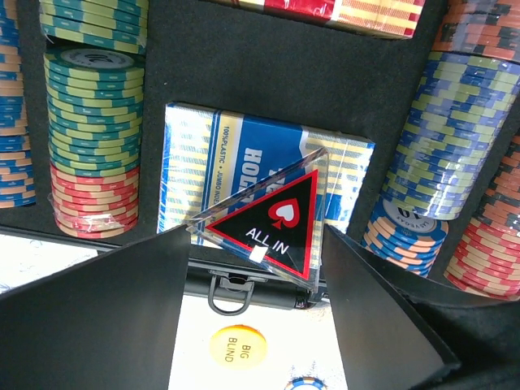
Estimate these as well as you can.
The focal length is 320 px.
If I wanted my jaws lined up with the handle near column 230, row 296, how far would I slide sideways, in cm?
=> Roughly 1.7 centimetres to the left.
